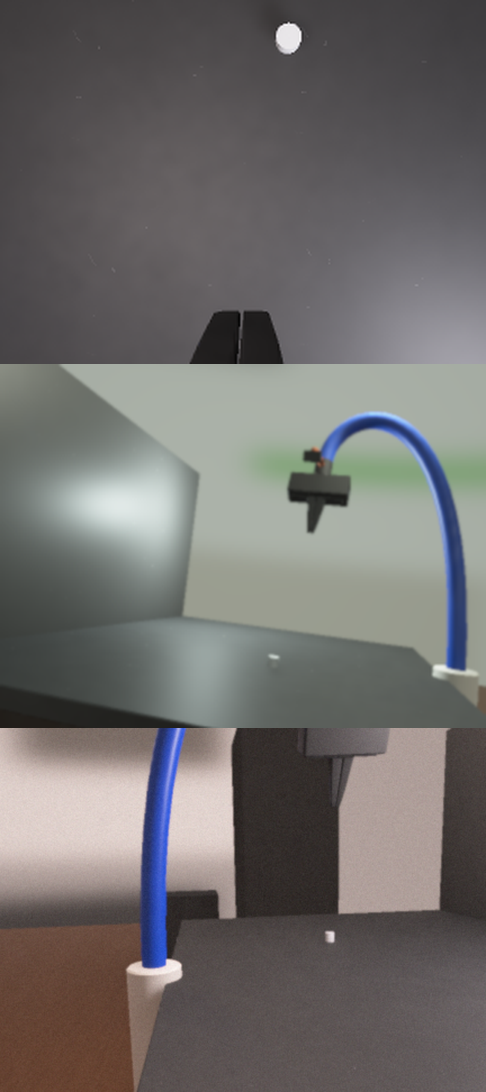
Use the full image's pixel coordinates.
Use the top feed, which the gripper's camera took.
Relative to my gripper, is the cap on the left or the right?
right

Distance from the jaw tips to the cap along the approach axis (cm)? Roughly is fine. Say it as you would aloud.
thirty centimetres

